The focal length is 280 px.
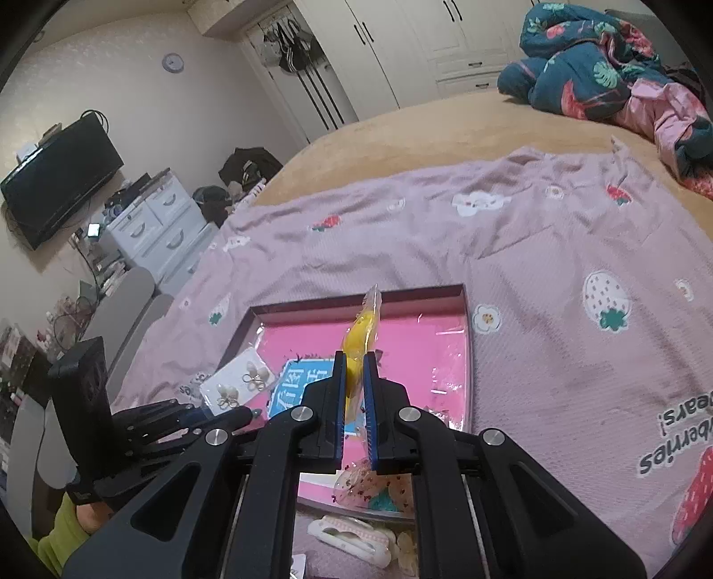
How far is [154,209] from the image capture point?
3.755 feet

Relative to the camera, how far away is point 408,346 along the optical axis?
0.938 feet

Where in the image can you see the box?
(465, 338)

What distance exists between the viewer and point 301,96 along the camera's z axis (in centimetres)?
255.8

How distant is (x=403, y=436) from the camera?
0.071m

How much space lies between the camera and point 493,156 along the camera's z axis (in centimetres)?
51.1

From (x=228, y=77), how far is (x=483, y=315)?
316.0cm

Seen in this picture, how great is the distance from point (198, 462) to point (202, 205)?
1786 mm

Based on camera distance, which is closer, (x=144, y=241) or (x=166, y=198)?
(x=144, y=241)

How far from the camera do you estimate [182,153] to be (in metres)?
1.617

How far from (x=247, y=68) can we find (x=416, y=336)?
3482 millimetres

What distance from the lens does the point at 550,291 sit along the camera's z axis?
234 millimetres

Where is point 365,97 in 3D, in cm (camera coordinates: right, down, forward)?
(9.8, -175.8, 201.2)

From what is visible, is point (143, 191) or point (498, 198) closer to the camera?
point (498, 198)

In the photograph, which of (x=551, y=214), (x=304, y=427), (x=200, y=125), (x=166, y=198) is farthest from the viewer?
(x=200, y=125)

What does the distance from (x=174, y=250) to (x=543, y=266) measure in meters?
1.582

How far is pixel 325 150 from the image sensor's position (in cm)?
111.0

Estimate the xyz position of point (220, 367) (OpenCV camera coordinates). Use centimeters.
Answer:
(-18.0, 10.0, 32.7)
